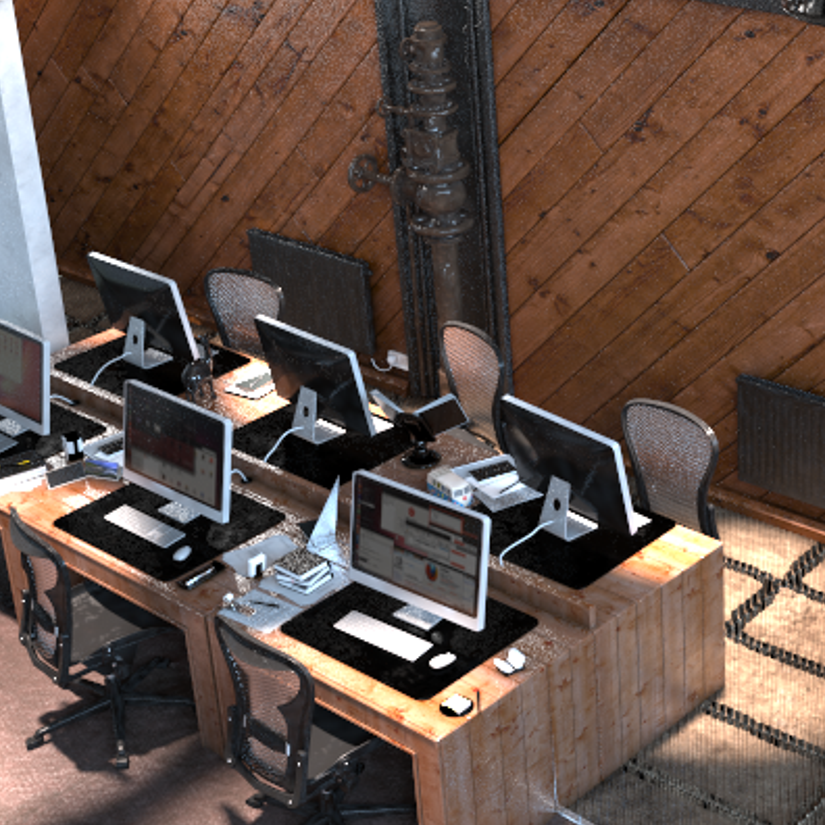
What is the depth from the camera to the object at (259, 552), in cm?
804.9
